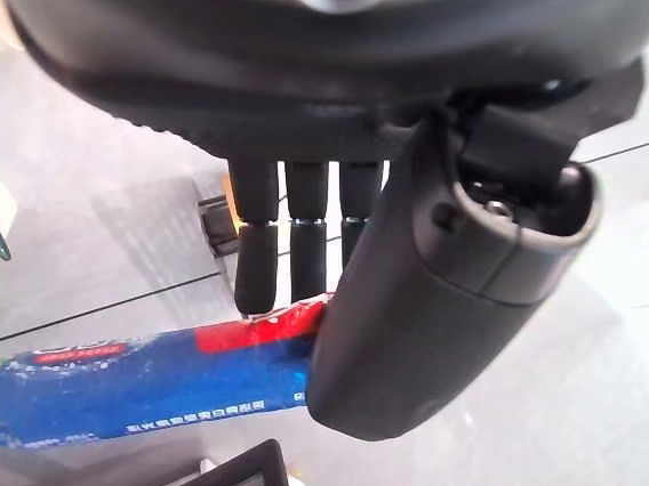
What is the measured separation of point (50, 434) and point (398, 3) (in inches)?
5.07

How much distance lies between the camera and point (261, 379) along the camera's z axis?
0.329 ft

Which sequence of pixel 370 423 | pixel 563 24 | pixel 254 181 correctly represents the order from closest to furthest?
1. pixel 563 24
2. pixel 370 423
3. pixel 254 181

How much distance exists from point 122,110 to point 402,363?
0.069m

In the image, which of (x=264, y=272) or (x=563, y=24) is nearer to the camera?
(x=563, y=24)

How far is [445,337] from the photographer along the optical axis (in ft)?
0.192

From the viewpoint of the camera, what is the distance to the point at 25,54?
0.333m

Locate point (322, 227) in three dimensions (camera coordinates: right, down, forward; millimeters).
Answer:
(-1, -7, 149)

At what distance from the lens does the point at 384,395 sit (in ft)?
0.240

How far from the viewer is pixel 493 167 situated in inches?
2.00

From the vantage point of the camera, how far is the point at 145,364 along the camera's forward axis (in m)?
0.100

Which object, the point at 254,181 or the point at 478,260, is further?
the point at 254,181

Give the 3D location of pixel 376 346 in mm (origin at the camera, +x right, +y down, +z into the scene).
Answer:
(10, 20, 66)

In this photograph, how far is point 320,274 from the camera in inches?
5.86

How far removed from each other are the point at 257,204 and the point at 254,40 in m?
0.092

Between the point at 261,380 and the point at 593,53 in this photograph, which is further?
the point at 261,380

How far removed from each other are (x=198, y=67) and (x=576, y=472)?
4.073ft

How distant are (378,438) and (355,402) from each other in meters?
0.016

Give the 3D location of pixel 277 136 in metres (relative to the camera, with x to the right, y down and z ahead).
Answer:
(-0.009, -0.022, 0.071)

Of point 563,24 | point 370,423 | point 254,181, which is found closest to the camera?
point 563,24

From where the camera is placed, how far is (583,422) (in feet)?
2.852

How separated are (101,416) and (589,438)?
1.191 meters

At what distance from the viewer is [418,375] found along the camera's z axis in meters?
0.066
